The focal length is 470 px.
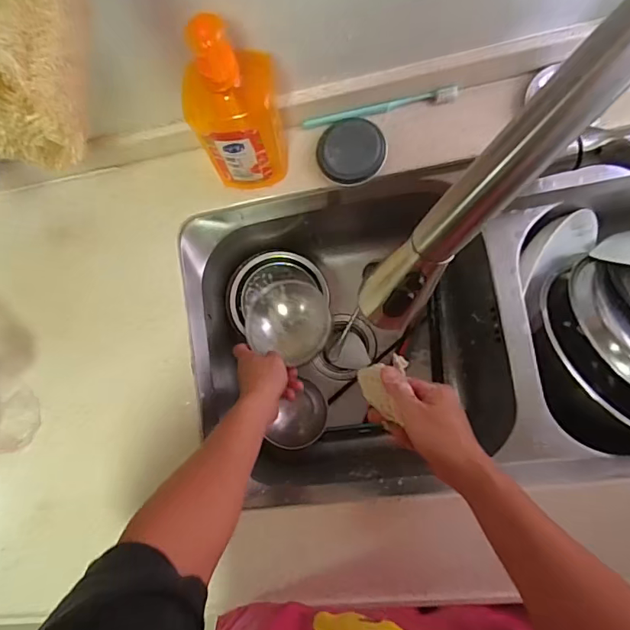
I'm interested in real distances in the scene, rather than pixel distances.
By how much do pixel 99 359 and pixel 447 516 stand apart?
1.542ft

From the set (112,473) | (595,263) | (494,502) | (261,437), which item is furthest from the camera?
(595,263)

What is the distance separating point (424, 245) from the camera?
11.45 inches

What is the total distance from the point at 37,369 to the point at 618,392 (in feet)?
2.643

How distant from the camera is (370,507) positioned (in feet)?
1.869

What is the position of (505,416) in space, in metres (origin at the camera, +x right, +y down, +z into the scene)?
(0.238, 0.133, 0.647)

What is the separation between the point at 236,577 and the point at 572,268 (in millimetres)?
617

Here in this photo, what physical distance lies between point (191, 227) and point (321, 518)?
411 millimetres

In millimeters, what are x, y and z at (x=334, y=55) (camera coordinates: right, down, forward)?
(16, -292, 550)

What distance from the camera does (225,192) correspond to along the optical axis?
61.7 cm

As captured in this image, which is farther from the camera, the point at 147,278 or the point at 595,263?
the point at 595,263

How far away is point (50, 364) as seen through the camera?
22.94 inches

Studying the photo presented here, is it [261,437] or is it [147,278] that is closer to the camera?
[261,437]

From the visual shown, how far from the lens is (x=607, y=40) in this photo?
0.726 ft

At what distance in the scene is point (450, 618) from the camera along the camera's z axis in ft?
1.586

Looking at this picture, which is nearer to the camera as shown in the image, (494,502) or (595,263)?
(494,502)

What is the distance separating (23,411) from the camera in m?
0.577

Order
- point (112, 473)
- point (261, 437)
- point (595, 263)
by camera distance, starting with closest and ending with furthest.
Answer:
point (261, 437)
point (112, 473)
point (595, 263)

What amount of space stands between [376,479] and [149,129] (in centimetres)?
53.2

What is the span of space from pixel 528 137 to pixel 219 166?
389 millimetres

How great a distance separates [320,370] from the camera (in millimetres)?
802

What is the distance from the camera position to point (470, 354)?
0.748 metres

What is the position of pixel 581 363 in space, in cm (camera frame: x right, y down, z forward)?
(38.1, 7.4, 75.8)
